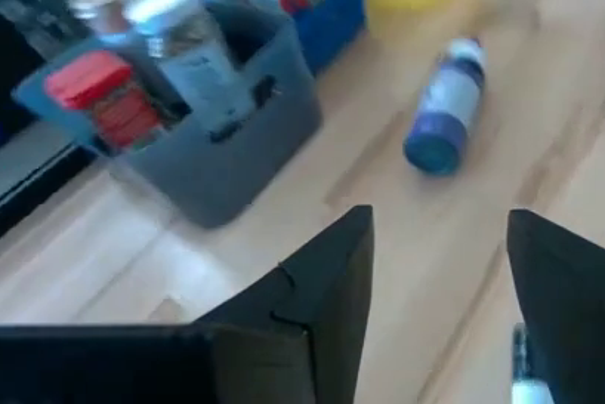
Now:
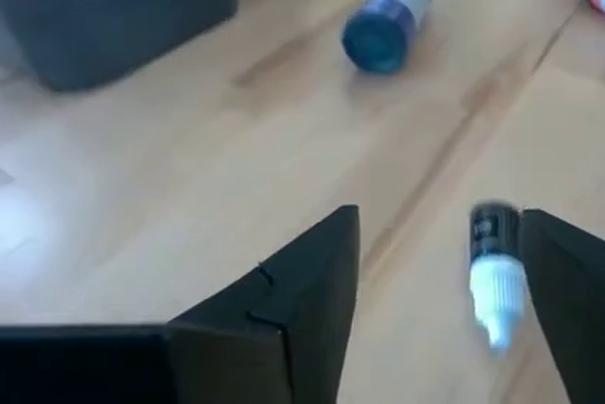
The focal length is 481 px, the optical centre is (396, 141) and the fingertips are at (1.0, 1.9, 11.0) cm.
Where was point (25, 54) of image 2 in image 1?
[180, 209]
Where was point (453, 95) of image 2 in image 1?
[508, 193]
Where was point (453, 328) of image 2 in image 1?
out of view
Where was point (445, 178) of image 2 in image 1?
[500, 284]
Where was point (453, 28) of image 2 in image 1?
[509, 109]
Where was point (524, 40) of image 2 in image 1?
[579, 106]
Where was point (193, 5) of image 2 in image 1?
[288, 136]
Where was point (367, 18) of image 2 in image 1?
[419, 138]
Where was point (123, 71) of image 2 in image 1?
[244, 206]
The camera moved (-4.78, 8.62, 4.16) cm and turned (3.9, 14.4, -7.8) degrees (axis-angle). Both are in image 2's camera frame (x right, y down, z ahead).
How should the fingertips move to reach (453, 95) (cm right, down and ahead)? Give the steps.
Same point in image 1: (508, 193)
Lens distortion: small
Corrected for the turn = (508, 193) rotated by (-3.9, -14.4, 7.8) degrees = (376, 231)
Parallax in y = 231 - 95 = 136 px
Pixels from centre = 231 - 141 = 90 px
Depth = (focal length * move down - pixels from centre * move ahead) / parallax = (481 * 8.62 - 90 * 4.16) / 136 = (4146.22 - 374.4) / 136 = 3771.82 / 136 = 27.7 cm
Right of the camera = (x - centre x) * depth / focal length = (453 - 396) * 27.7 / 481 = 3.3 cm
Down from the camera = (y - centre y) * depth / focal length = (95 - 141) * 27.7 / 481 = -2.6 cm
From the fingertips = (right, down, depth) - fingertips = (3.3, -2.6, 27.7) - (1.0, 1.9, 11.0) = (2.3, -4.5, 16.7) cm
Between the fingers? no
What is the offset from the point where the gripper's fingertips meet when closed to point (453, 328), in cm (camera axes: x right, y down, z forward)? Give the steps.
Same point in image 1: out of view, so can't triangulate
Depth by eye: about 18.0 cm
Right of the camera = (x - centre x) * depth / focal length = (453 - 396) * 18.0 / 481 = 2.1 cm
Down from the camera = (y - centre y) * depth / focal length = (328 - 141) * 18.0 / 481 = 7.0 cm
From the fingertips = (right, down, depth) - fingertips = (2.1, 7.0, 18.0) - (1.0, 1.9, 11.0) = (1.1, 5.1, 7.0) cm
Between the fingers? no
